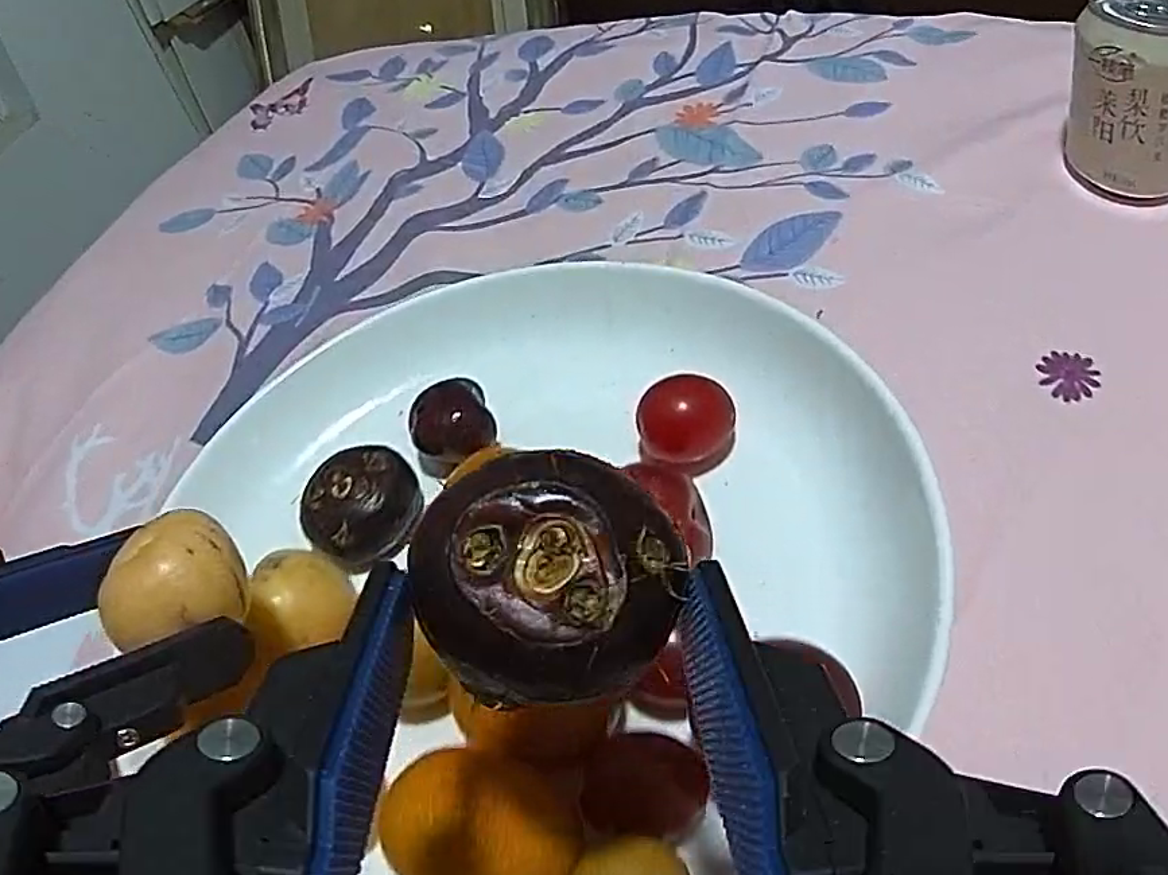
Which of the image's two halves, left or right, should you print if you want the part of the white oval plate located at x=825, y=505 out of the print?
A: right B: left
B
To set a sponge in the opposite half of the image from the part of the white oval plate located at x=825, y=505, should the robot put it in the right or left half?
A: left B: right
A
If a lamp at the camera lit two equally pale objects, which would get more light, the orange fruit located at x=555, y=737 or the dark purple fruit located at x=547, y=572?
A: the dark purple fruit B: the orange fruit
A
